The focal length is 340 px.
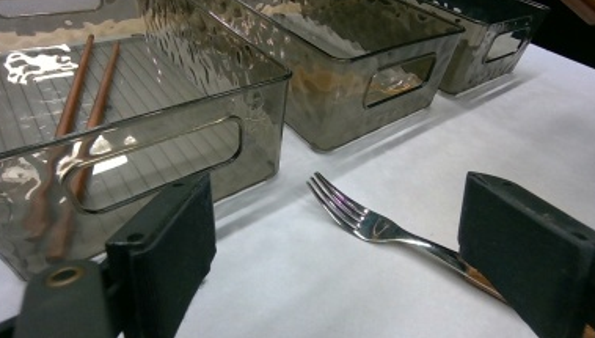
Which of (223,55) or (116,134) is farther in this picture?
(223,55)

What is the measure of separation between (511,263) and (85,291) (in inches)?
3.39

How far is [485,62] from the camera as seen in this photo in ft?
1.13

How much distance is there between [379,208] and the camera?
0.23 m

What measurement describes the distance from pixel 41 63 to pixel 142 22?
10.3 cm

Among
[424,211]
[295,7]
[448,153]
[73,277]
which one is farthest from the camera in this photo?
[295,7]

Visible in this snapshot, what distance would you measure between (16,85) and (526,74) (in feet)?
1.77

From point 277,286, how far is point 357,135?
5.55 inches

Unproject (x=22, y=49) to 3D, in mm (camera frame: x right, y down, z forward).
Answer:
(-251, -109, 319)

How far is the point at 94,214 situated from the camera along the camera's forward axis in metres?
0.16

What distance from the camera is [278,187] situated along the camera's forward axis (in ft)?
0.75

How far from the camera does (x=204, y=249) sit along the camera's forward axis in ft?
0.31

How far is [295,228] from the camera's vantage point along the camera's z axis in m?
0.21

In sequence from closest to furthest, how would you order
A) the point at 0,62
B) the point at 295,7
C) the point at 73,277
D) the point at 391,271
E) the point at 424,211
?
the point at 73,277
the point at 391,271
the point at 424,211
the point at 0,62
the point at 295,7

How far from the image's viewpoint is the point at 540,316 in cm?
6.8

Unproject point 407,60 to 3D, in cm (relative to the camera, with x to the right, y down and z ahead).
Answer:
(8.3, -8.1, 25.3)

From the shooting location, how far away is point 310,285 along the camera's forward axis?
18.0 cm

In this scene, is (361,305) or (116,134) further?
(361,305)

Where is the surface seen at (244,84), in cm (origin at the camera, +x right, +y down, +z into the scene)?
(-3.6, -5.8, 23.3)

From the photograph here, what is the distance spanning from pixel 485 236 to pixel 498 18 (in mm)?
431

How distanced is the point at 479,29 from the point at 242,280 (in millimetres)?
294

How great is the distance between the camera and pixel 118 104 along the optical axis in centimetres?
27.6

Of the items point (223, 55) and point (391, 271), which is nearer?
point (391, 271)
